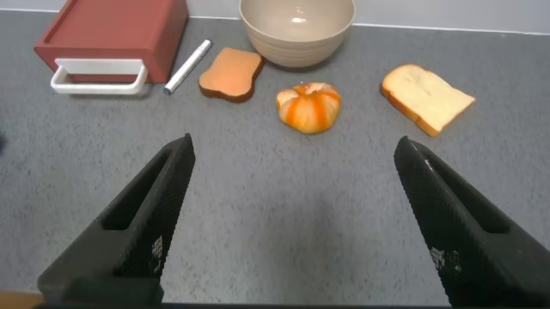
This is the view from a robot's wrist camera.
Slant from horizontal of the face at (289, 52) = 74 deg
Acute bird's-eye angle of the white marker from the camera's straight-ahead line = 25 deg
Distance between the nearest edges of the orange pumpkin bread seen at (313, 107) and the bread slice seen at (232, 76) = 4.4cm
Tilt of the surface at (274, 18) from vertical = 41 deg
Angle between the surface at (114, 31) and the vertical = 89 deg
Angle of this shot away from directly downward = 31 deg
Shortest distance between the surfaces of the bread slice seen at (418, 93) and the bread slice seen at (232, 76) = 21.1cm
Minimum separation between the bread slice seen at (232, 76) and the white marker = 3.9cm
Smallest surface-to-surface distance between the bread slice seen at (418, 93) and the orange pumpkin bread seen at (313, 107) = 8.9cm
